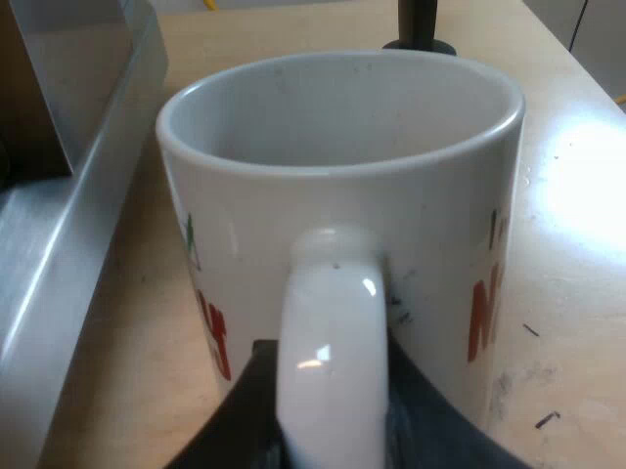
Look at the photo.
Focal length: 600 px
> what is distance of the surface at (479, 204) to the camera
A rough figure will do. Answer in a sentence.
That's 13 cm.
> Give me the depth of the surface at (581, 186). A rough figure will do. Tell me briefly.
About 29 cm.
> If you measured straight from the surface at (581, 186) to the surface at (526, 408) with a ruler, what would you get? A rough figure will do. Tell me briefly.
About 14 cm, straight-line.
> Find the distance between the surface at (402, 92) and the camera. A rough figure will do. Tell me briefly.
Roughly 17 cm from the viewpoint.
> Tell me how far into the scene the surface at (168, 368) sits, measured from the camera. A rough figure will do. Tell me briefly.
Depth: 21 cm.
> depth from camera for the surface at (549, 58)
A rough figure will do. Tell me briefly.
40 cm, roughly.
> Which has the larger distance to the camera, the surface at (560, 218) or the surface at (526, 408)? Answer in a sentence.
The surface at (560, 218) is the more distant one.
